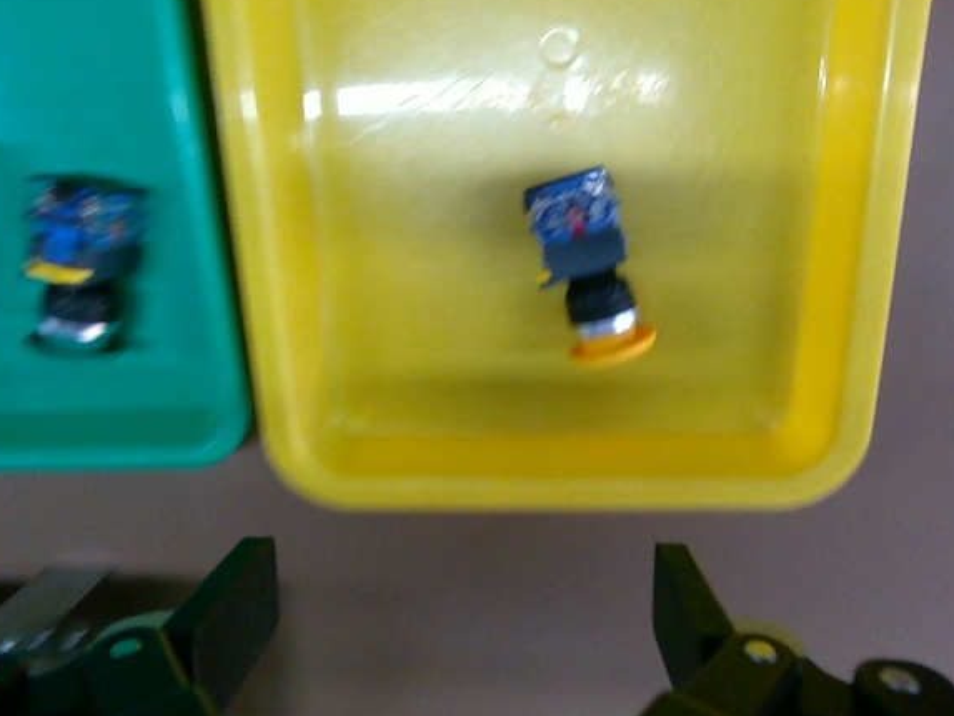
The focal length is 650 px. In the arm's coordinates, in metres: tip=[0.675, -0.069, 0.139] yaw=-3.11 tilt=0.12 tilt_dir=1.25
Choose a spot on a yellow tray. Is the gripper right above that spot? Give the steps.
Yellow tray: at (415, 72)
Where the gripper would land: (500, 381)
Error right in the picture ≈ -0.034 m
Error up in the picture ≈ 0.138 m
Picture right, in the arm's axes = (cos(yaw), sin(yaw)) = (cos(-3.11), sin(-3.11)) = (-1.000, -0.032)
Picture up, in the arm's axes = (-sin(yaw), cos(yaw)) = (0.032, -1.000)
Move = error right * picture right + error up * picture up = -0.034 * (-1.000, -0.032) + 0.138 * (0.032, -1.000) = (0.038, -0.137) m
New position = tip + move = (0.675, -0.069) + (0.038, -0.137) = (0.713, -0.206) m
Length of the move = sqrt(0.038^2 + (-0.137)^2) = 0.142 m
Lined up (within 0.02 m)? 0.142 >= 0.02, so no
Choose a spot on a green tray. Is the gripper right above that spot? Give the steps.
Green tray: at (89, 87)
Where the gripper would land: (500, 381)
Error right in the picture ≈ -0.177 m
Error up in the picture ≈ 0.135 m
Picture right, in the arm's axes = (cos(yaw), sin(yaw)) = (cos(-3.11), sin(-3.11)) = (-1.000, -0.032)
Picture up, in the arm's axes = (-sin(yaw), cos(yaw)) = (0.032, -1.000)
Move = error right * picture right + error up * picture up = -0.177 * (-1.000, -0.032) + 0.135 * (0.032, -1.000) = (0.181, -0.129) m
New position = tip + move = (0.675, -0.069) + (0.181, -0.129) = (0.856, -0.198) m
Length of the move = sqrt(0.181^2 + (-0.129)^2) = 0.222 m
Lined up (within 0.02 m)? 0.222 >= 0.02, so no
